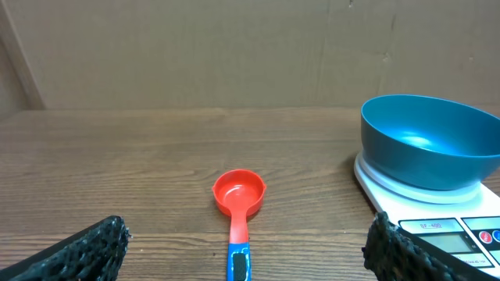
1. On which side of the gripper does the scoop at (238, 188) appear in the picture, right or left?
Left.
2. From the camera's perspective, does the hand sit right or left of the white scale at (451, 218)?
Left.
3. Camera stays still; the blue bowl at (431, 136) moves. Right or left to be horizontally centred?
Left.
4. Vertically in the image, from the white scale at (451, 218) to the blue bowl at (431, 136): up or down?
Up.
